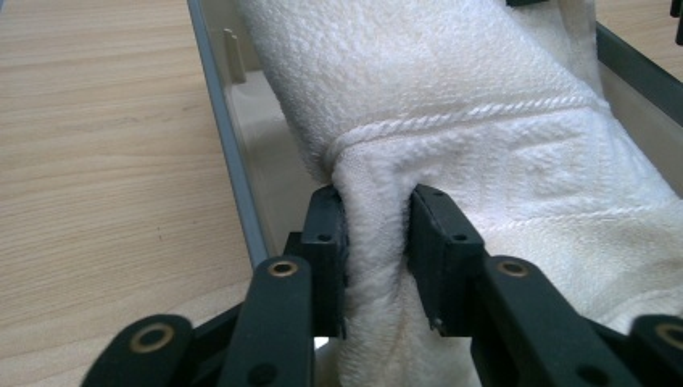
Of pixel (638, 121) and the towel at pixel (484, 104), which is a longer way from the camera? Pixel (638, 121)
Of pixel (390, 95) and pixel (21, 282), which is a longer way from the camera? Pixel (21, 282)
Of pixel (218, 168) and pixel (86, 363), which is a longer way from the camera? Pixel (218, 168)
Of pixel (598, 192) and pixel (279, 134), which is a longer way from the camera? Pixel (279, 134)
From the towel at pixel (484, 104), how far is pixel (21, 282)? 220 millimetres
